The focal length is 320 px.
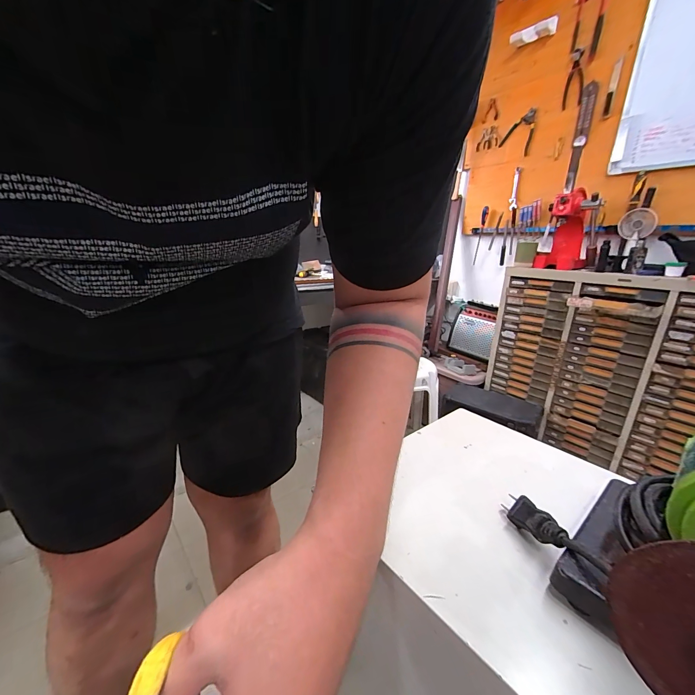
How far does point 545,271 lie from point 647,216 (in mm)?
398

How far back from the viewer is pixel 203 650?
0.161 m

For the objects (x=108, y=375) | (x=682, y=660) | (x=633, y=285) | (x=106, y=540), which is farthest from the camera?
(x=633, y=285)

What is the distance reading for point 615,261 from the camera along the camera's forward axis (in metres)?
1.219

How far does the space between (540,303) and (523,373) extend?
30.0cm

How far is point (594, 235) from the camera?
4.239ft

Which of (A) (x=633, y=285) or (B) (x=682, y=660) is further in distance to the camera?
(A) (x=633, y=285)

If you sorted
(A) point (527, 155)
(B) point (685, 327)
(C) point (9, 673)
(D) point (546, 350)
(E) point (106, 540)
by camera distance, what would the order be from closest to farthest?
1. (E) point (106, 540)
2. (C) point (9, 673)
3. (B) point (685, 327)
4. (D) point (546, 350)
5. (A) point (527, 155)

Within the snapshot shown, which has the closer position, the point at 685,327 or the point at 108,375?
the point at 108,375

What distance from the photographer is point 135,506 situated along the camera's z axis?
416 mm

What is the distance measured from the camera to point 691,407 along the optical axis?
0.988 meters

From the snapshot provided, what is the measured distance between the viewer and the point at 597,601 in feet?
0.655

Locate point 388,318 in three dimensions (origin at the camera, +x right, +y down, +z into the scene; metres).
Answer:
(0.039, -0.028, 0.306)

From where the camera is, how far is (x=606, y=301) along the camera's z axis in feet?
3.605

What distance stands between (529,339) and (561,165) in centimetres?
81.6

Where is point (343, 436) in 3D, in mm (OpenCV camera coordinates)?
(-3, 69, 250)

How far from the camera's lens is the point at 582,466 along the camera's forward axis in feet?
1.172

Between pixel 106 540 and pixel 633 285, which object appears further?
pixel 633 285

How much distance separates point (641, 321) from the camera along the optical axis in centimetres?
104.9

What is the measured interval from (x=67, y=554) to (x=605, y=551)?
1.798ft

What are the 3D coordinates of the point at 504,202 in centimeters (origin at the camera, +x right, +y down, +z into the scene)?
(81.0, -74.8, 165.7)

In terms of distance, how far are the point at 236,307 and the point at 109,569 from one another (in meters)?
0.362

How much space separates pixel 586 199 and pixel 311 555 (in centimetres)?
155.1
